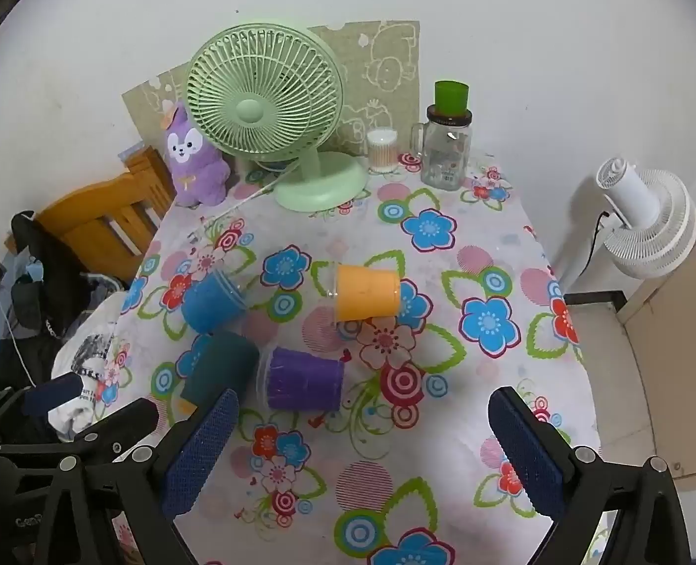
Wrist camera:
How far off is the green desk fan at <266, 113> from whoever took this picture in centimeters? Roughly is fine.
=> 32 centimetres.
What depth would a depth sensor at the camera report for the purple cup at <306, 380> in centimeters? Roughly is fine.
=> 27 centimetres.
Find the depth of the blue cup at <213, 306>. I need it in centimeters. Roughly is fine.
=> 35 centimetres.
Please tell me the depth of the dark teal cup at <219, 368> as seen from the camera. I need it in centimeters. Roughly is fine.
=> 30 centimetres.
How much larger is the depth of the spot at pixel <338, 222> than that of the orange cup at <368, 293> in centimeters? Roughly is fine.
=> 15 centimetres.
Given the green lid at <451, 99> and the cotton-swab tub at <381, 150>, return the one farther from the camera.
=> The cotton-swab tub.
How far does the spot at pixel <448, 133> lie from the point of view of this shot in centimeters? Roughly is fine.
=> 41 centimetres.
